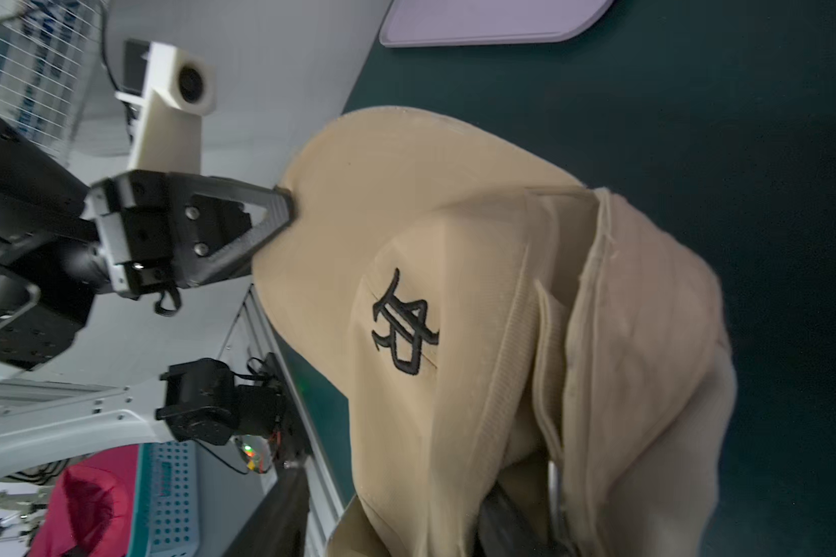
<question>Would the gripper still be short of the brim at pixel (391, 162) after advancing 200 mm in the direction it points?</question>
<answer>No</answer>
<question>Does the stitched logo at pixel (405, 316) sit on the left-hand side of the gripper in this picture?</question>
<answer>No</answer>
<question>wrist cam says up or down from the gripper axis for the brim at pixel (391, 162)?</question>
<answer>Up</answer>
<question>How far to the left or right of where the gripper is pointing is the brim at pixel (391, 162)?</question>
<answer>Right: 6 mm</answer>
